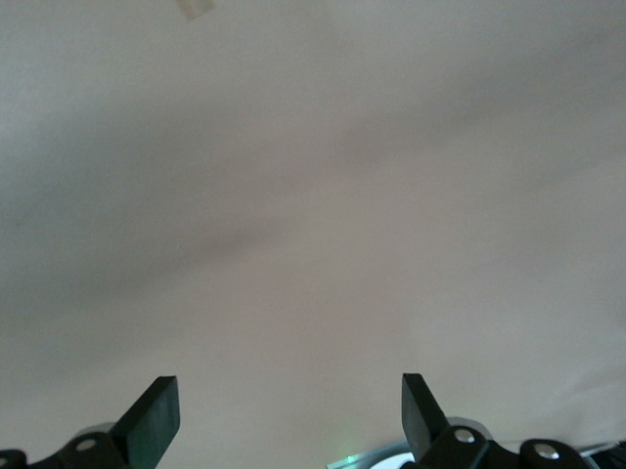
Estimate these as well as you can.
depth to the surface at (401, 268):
44cm
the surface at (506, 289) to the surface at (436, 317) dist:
9cm
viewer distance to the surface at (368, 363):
50cm
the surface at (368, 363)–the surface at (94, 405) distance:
35cm
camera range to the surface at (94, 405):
46cm
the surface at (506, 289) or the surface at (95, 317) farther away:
The surface at (506, 289)
